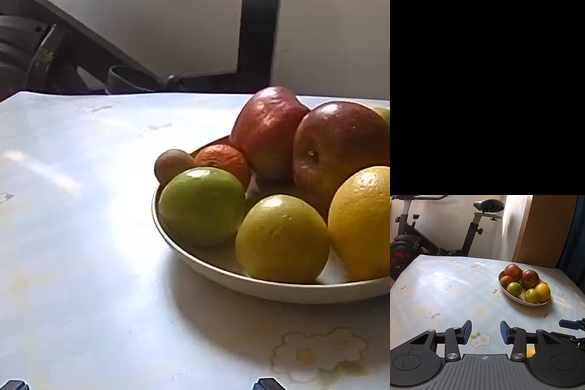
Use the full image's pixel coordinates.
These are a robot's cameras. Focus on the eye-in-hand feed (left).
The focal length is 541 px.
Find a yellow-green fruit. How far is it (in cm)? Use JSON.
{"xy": [282, 238], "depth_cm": 25.0}
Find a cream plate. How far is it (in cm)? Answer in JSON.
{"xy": [311, 289], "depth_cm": 23.5}
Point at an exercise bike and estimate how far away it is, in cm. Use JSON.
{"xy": [260, 11], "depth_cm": 79.1}
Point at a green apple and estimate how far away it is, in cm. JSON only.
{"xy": [202, 206], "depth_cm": 29.4}
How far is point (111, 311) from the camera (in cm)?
29.4
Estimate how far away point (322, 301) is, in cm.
24.3
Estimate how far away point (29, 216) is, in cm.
40.2
